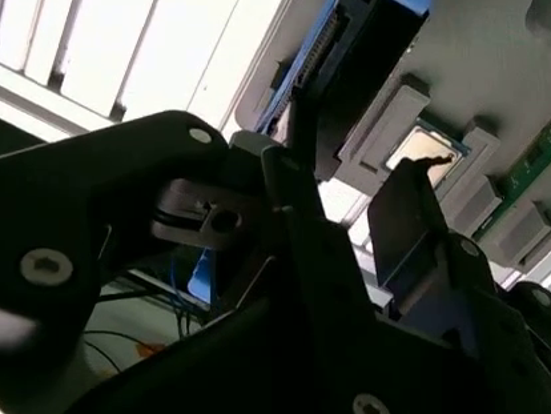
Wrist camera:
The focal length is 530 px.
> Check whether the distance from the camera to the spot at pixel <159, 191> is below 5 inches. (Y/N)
Y
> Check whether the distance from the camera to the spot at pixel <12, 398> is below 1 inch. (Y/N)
N
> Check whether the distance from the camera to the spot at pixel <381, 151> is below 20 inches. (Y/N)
Y
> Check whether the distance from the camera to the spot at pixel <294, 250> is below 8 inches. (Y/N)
Y
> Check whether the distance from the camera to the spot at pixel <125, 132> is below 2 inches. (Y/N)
N
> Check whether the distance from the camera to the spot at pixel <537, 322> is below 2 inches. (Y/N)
N
